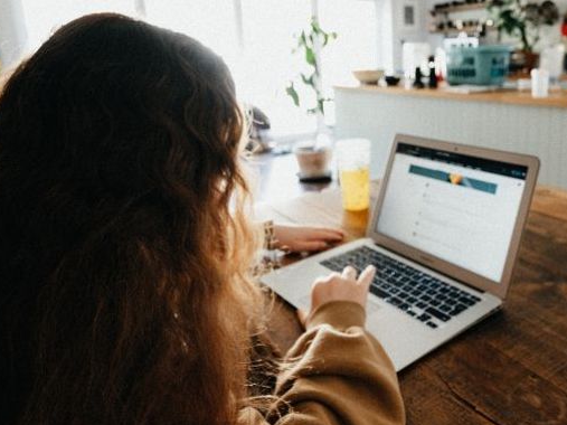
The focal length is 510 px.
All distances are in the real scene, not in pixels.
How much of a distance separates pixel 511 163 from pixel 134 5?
18.7 feet

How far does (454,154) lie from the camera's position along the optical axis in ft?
2.97

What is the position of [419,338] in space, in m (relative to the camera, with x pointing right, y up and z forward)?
(0.19, -0.17, 0.68)

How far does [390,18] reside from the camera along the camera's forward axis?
6841 millimetres

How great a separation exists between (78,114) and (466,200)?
618 mm

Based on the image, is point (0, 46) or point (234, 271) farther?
point (0, 46)

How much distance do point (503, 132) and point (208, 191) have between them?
2.47 m

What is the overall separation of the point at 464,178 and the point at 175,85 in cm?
55

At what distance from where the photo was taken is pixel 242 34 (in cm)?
618

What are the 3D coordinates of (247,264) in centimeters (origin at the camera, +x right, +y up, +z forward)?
(-4, -6, 63)

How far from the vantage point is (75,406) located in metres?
0.42

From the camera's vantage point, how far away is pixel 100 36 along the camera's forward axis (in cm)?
52

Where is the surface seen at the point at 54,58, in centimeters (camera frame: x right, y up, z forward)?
(-20, 14, 52)

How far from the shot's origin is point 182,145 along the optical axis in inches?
19.7

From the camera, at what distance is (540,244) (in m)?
0.96

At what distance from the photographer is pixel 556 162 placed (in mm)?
2356

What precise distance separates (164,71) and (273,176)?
3923 mm

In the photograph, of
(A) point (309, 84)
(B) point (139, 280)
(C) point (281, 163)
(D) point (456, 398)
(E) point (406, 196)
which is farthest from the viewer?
(C) point (281, 163)

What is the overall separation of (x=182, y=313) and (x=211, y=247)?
0.27ft

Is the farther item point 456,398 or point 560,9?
point 560,9

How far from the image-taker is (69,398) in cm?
42

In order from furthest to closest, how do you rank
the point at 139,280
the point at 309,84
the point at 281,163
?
the point at 281,163 → the point at 309,84 → the point at 139,280

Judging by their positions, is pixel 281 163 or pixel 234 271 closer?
pixel 234 271
